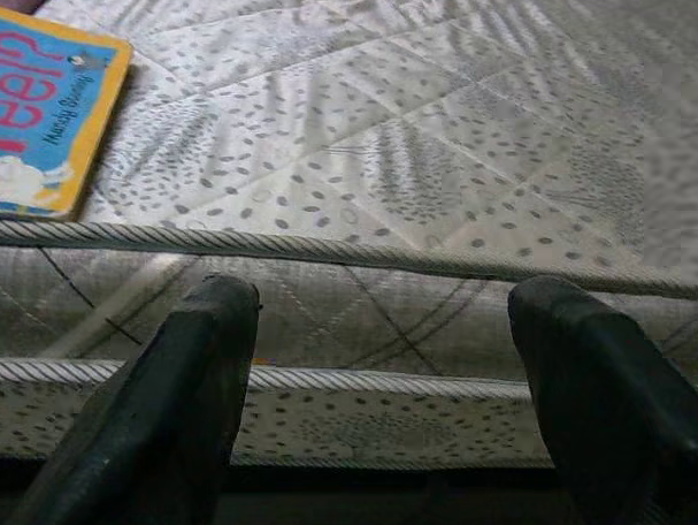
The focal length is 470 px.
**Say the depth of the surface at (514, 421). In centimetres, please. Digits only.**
30.8

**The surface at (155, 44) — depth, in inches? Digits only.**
14.2

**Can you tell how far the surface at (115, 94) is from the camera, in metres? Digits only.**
0.291

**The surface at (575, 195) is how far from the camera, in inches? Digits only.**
12.2

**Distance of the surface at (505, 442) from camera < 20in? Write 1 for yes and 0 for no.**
1

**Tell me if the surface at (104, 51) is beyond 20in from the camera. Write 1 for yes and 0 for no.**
0

